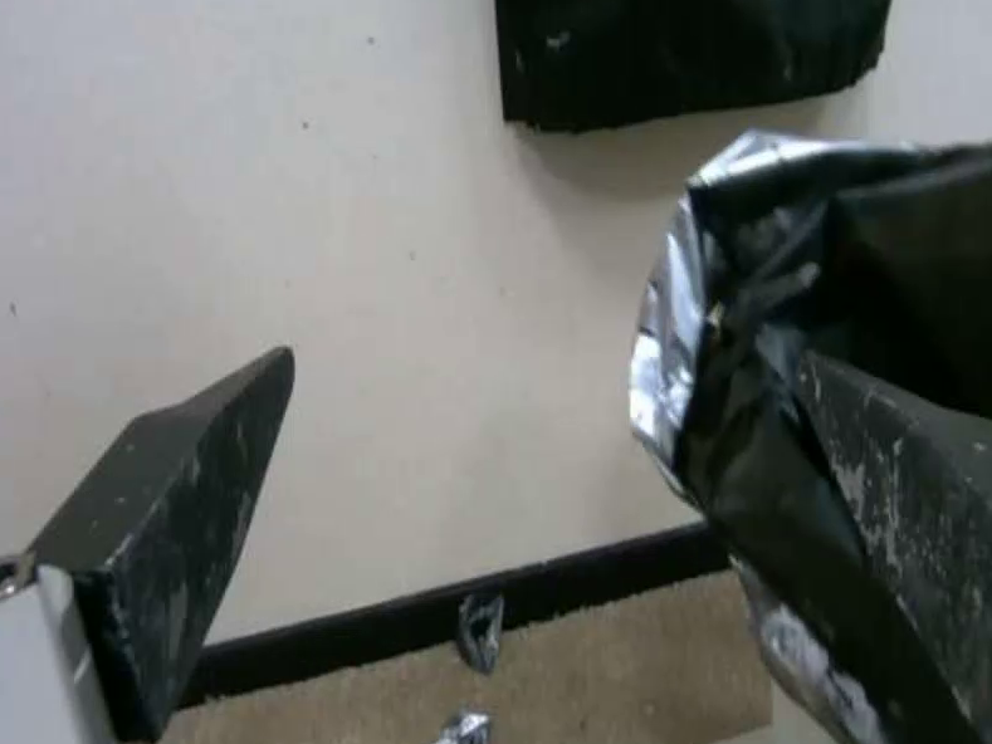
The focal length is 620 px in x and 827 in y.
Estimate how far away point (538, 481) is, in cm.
63.6
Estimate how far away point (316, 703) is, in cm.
64.6
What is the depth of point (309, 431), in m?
0.574
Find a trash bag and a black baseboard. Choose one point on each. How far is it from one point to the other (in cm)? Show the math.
Trash bag: pixel (645, 16), depth: about 43.6 cm
Black baseboard: pixel (541, 591), depth: about 67.8 cm
Offset across the image: about 37.5 cm
Depth offset = 67.8 - 43.6 = 24.2 cm
Total distance = sqrt(offset across the image^2 + depth offset^2) = sqrt(37.5^2 + 24.2^2) = 44.6 cm
